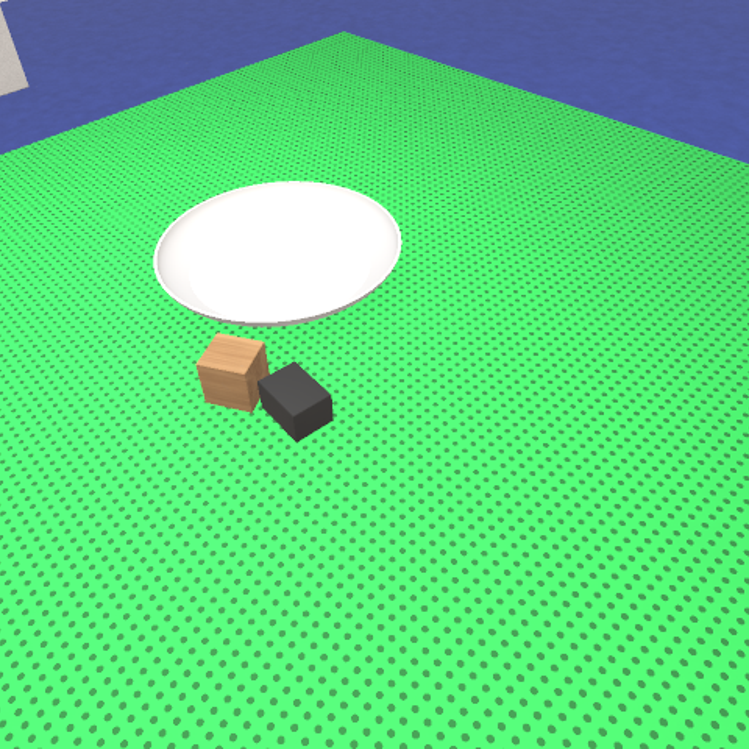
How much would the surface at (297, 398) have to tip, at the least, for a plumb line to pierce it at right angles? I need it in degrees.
About 0°.
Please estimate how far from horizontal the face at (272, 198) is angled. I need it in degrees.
About 42°.
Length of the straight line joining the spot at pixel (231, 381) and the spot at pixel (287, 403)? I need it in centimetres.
About 5 cm.
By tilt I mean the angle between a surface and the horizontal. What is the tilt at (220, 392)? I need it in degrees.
About 90°.
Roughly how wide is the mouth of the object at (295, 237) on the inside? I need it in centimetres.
About 24 cm.
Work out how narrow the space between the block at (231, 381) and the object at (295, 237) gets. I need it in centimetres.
About 3 cm.
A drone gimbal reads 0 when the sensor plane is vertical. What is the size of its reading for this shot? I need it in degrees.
About 44°.
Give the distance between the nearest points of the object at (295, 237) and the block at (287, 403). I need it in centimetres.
About 5 cm.
